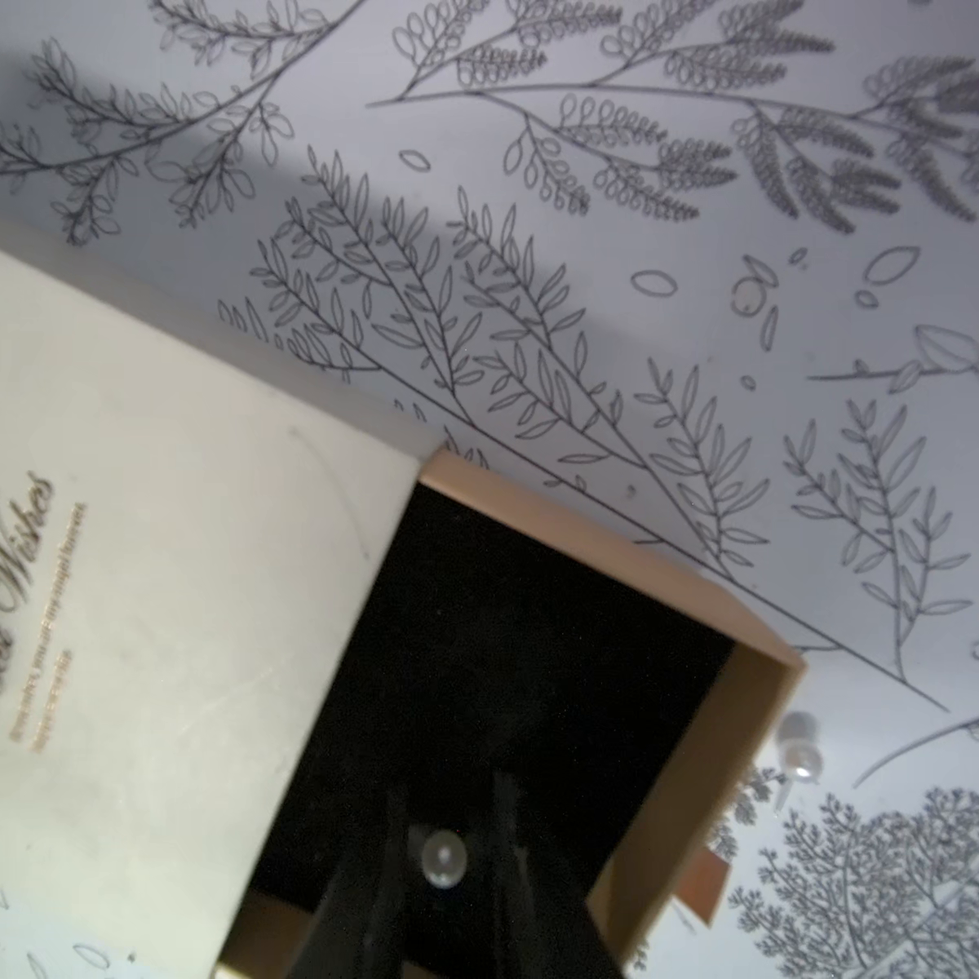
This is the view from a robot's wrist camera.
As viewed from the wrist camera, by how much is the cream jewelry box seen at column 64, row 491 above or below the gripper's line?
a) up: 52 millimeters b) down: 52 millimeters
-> a
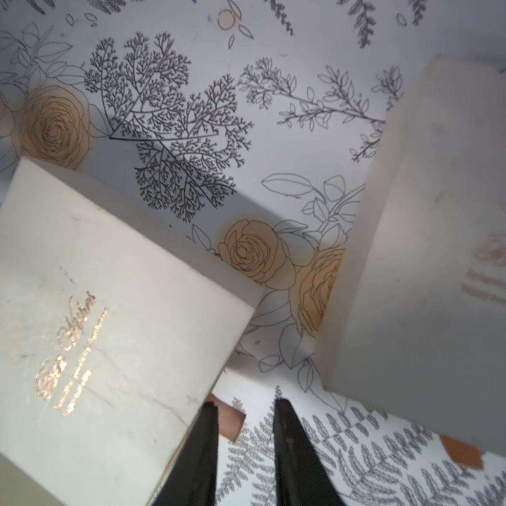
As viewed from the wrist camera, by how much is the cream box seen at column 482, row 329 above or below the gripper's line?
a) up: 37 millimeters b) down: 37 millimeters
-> a
